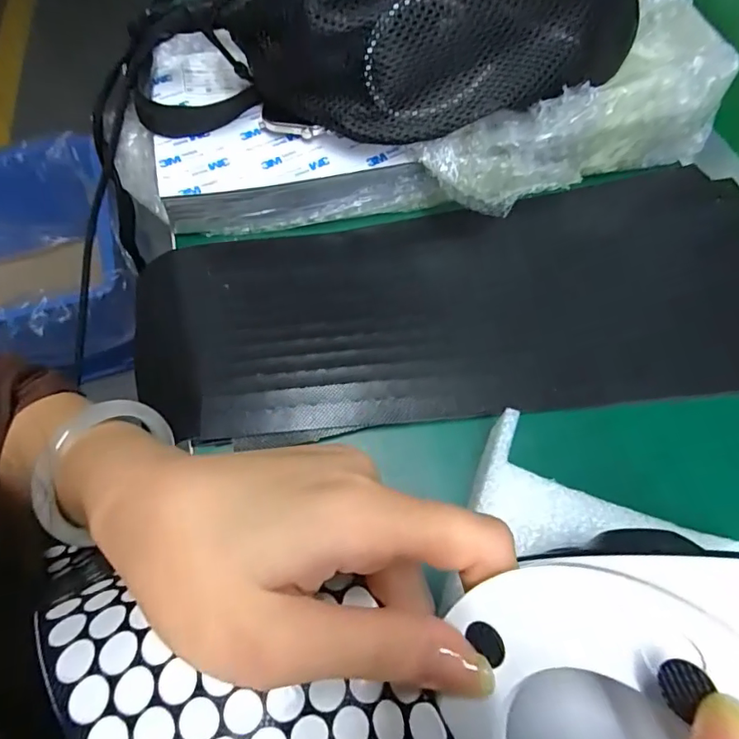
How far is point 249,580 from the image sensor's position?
0.118 metres

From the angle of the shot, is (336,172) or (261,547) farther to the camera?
(336,172)

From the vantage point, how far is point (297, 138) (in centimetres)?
28.0

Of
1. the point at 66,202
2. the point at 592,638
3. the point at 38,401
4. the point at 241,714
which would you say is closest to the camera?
the point at 592,638

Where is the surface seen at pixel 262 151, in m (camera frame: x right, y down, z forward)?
(-0.065, -0.131, 0.279)

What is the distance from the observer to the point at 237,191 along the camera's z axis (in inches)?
10.55

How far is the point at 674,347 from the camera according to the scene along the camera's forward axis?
325 millimetres

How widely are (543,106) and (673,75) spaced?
7.7 cm

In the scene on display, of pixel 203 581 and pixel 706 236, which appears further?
pixel 706 236

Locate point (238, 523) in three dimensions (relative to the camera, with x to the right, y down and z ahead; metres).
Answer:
(-0.033, 0.037, 0.122)

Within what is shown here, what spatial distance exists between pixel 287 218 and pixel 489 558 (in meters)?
0.237

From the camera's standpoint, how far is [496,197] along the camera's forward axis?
0.258 meters

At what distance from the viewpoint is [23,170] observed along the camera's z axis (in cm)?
92.9

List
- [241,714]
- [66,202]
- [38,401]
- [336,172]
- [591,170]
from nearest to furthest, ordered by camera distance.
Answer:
[241,714]
[38,401]
[336,172]
[591,170]
[66,202]

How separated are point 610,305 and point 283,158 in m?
0.232

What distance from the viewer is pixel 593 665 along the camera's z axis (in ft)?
0.360

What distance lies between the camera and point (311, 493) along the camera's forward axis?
123 millimetres

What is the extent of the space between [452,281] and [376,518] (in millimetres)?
247

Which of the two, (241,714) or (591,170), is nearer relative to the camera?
(241,714)

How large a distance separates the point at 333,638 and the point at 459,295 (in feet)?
0.868

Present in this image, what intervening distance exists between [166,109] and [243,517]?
0.800 feet

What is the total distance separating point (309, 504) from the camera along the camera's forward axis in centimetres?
12.1

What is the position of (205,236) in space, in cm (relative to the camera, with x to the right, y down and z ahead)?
(-10.5, -8.5, 29.9)
